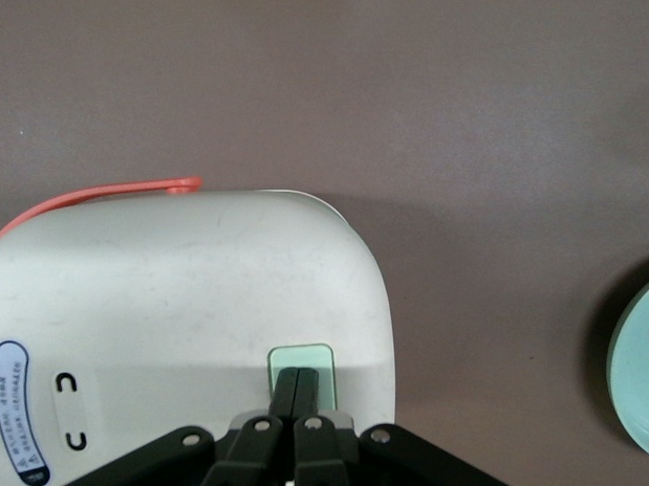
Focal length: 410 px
<question>Along the viewing direction, how far away is the button at column 302, row 360 (centimetres)?</question>
<answer>about 15.8 cm</answer>
<question>Let me know the depth of pixel column 396, row 324. Measure in centimetres.</question>
<answer>about 34.5 cm</answer>
<question>Work out whether pixel column 599, row 133 or pixel column 128, row 201 is the more distant one.</question>
<answer>pixel column 599, row 133</answer>
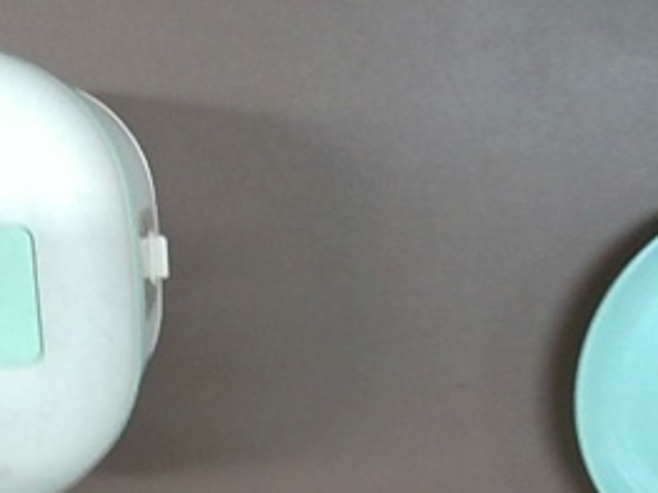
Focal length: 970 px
<question>Along the viewing direction, how far away is pixel column 168, row 113 (centimetres)?</question>
<answer>about 47.3 cm</answer>
<question>Let me know the depth of pixel column 526, row 434. Measure in centimetres.</question>
<answer>about 50.0 cm</answer>
